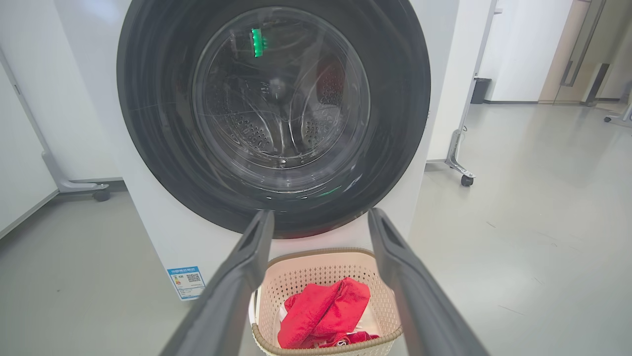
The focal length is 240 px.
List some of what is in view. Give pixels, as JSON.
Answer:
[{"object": "perforated metal drum", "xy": [276, 133]}]

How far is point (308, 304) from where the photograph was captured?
41.7 centimetres

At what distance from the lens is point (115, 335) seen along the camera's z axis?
0.43 meters

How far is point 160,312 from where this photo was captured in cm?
48.4

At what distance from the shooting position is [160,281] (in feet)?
1.77

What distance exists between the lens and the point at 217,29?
1.112 ft

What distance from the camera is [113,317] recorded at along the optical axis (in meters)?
0.45
